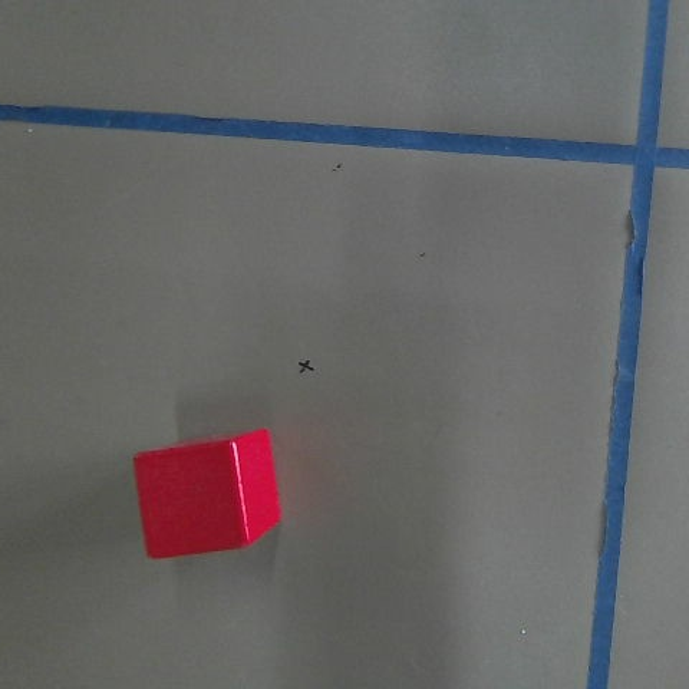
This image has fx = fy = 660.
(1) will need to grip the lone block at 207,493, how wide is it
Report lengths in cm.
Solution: Close to 6.6 centimetres.
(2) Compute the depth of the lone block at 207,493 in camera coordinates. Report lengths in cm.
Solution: It's roughly 30.1 centimetres from the lens.
